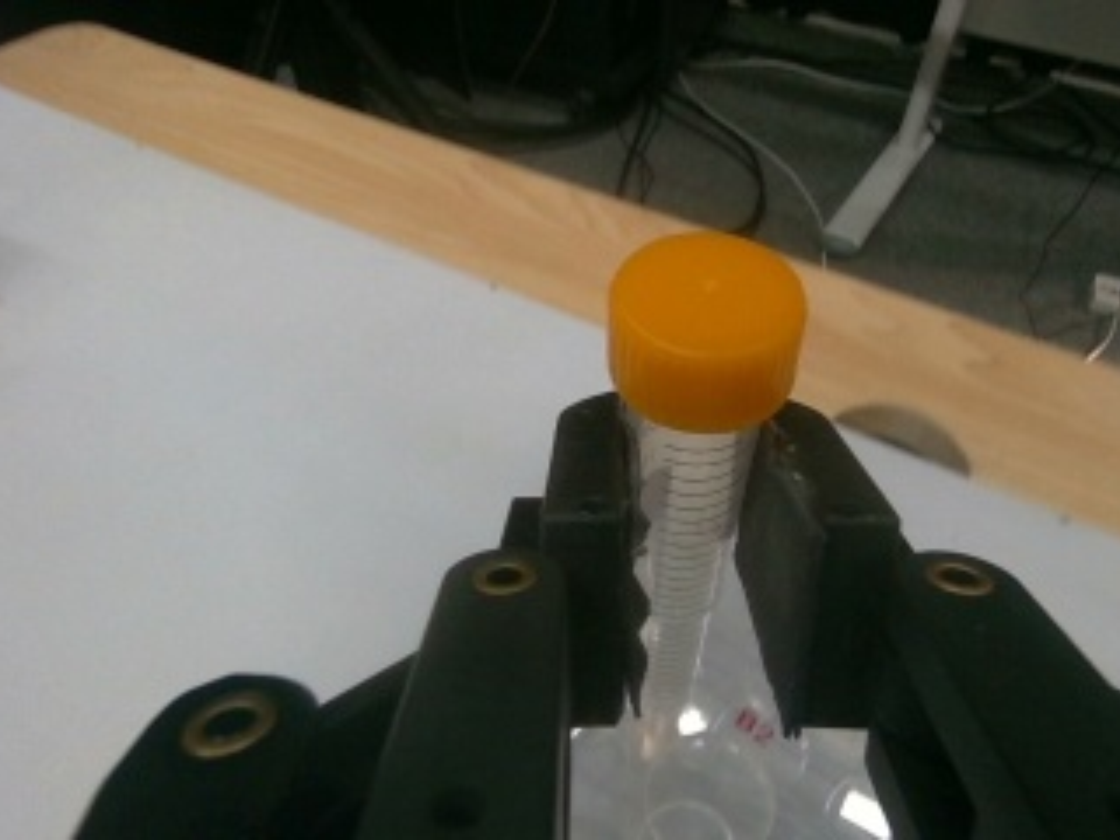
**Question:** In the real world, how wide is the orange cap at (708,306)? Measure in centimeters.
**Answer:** The estimated width of the orange cap at (708,306) is 1.6 centimetres.

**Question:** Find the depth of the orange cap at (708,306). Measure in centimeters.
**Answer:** From the lens, the orange cap at (708,306) is about 6.5 centimetres away.

